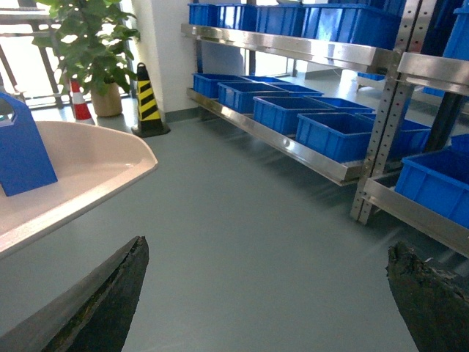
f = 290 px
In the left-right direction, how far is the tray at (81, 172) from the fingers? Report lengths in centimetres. Left: 18.1 cm
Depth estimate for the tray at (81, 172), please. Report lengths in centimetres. Approximately 31.1 cm
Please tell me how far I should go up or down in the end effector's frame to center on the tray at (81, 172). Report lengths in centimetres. Down: 7.7 cm
